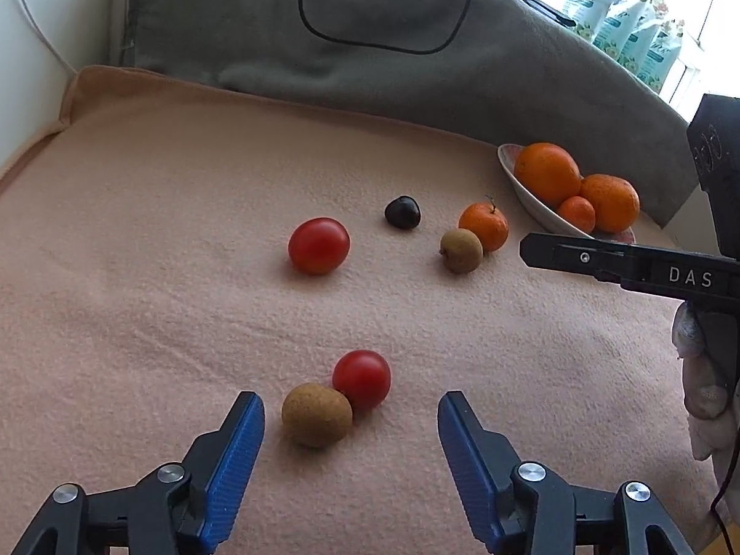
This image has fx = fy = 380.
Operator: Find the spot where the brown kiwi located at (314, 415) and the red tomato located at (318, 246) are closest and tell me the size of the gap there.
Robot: 8 cm
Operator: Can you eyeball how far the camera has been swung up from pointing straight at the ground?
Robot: 49 deg
